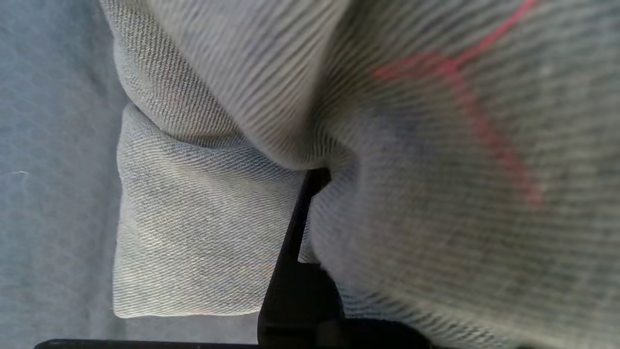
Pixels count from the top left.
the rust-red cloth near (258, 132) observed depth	Not in frame.
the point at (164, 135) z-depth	0.125 m.
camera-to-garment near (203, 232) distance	0.133 m.
